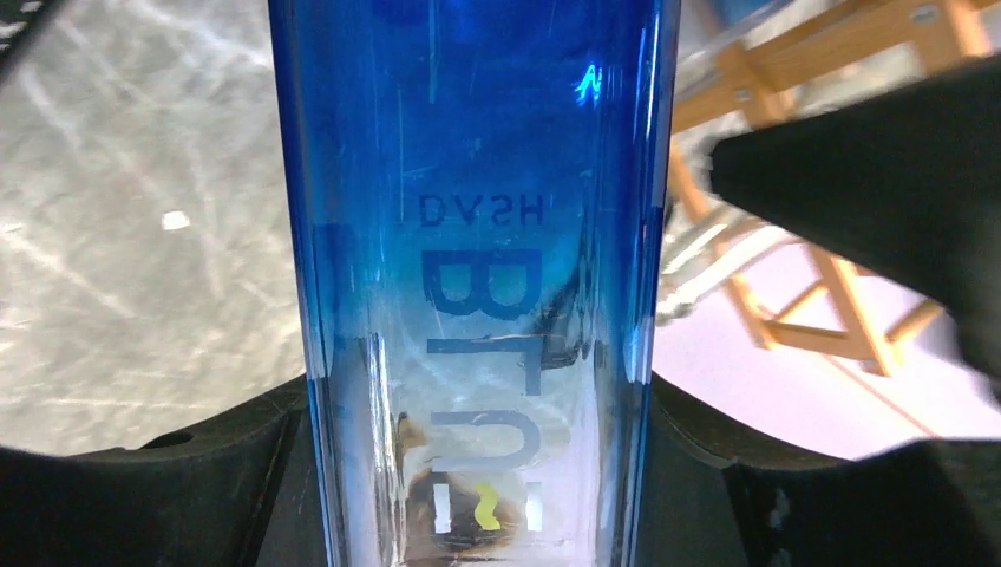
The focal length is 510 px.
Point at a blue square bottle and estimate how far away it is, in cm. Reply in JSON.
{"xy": [473, 109], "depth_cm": 7.3}
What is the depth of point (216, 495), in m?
0.064
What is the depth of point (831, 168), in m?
0.120
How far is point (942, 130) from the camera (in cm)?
11.4
